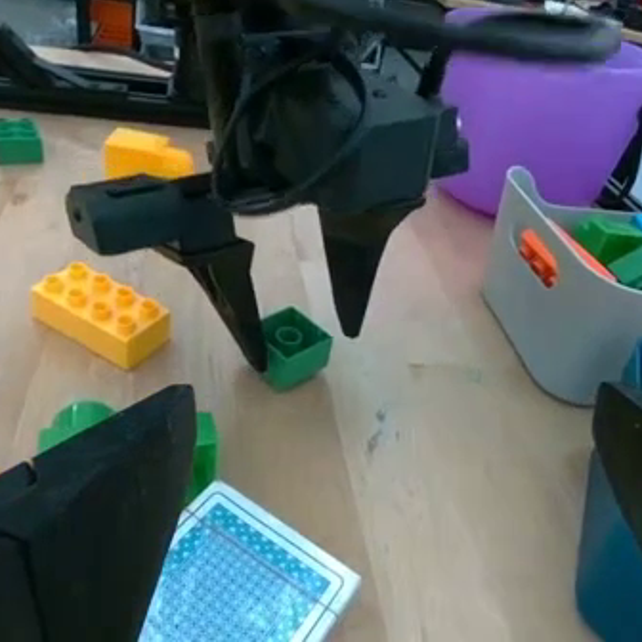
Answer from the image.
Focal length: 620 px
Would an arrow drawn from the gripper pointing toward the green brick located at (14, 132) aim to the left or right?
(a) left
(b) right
(a)
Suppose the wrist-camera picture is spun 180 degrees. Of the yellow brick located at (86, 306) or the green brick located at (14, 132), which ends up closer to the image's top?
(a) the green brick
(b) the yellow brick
(b)
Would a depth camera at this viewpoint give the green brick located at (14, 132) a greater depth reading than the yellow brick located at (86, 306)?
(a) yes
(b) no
(a)
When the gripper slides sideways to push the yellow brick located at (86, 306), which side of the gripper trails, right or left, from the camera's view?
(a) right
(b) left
(a)
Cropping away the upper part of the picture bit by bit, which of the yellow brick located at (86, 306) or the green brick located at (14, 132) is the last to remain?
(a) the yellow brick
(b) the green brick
(a)
